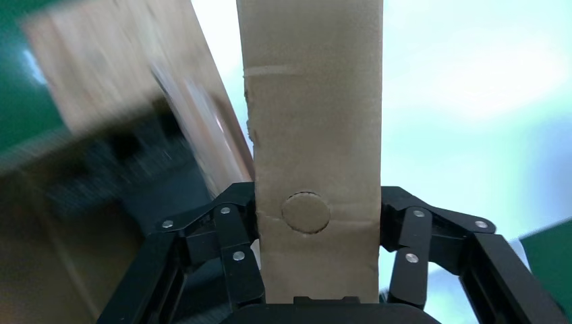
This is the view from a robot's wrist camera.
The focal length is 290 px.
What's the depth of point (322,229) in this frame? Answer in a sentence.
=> Its depth is about 12.4 centimetres.
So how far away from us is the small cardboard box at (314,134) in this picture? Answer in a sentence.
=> It's roughly 11.5 centimetres from the lens.
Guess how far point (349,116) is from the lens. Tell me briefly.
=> 11.2 centimetres, roughly.
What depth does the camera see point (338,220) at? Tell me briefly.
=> Around 12.2 centimetres.
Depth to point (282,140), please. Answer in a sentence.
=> Its depth is about 11.7 centimetres.
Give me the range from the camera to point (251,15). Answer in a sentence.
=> It's 10.7 centimetres away.
